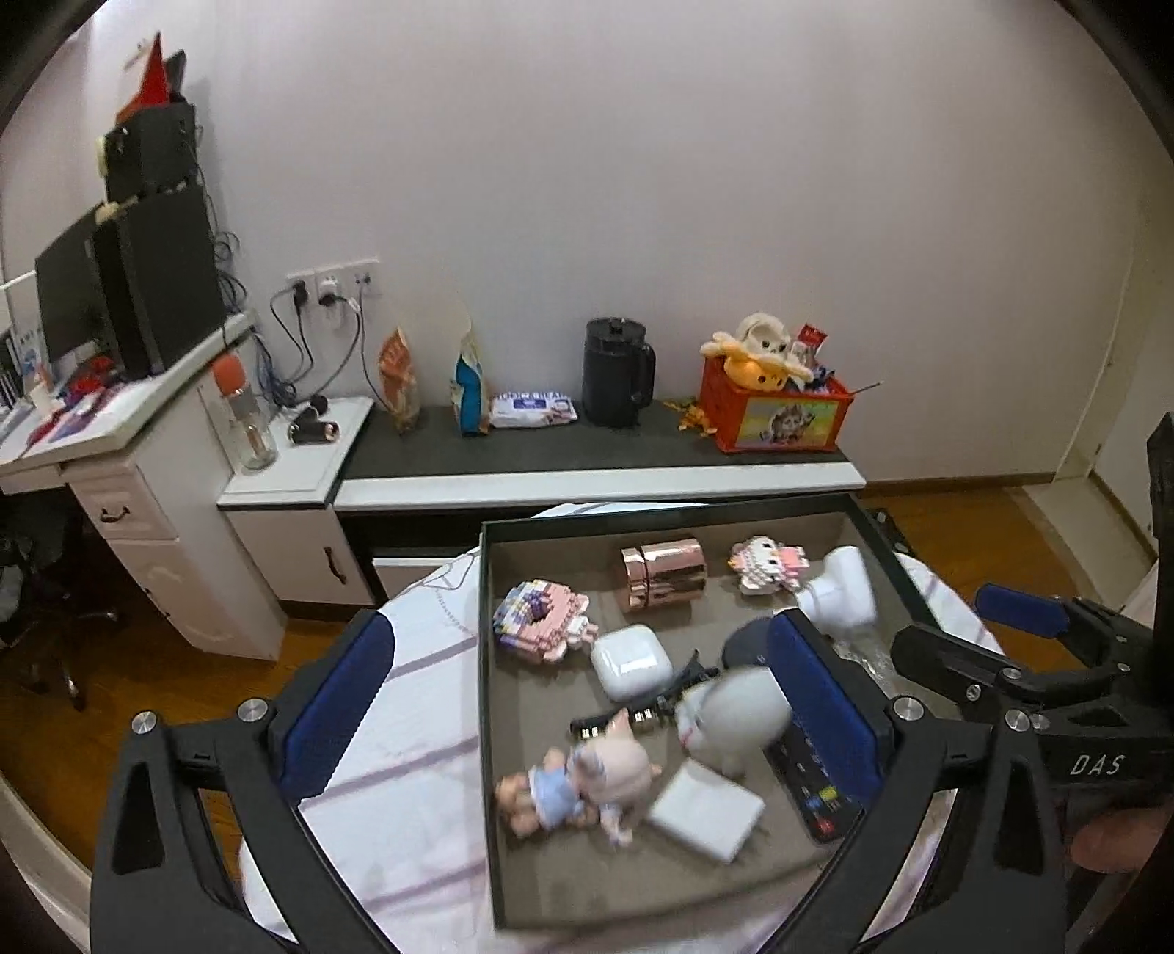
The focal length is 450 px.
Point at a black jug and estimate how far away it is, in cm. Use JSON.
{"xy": [615, 373], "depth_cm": 95.4}
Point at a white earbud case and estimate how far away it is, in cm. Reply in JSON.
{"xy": [630, 661], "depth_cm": 24.5}
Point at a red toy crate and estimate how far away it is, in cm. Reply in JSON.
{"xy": [778, 410], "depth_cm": 93.1}
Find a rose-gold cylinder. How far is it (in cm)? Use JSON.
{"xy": [663, 583], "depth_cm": 27.7}
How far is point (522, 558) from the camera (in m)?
0.30
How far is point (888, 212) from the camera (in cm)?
83.9
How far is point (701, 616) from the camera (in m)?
0.29
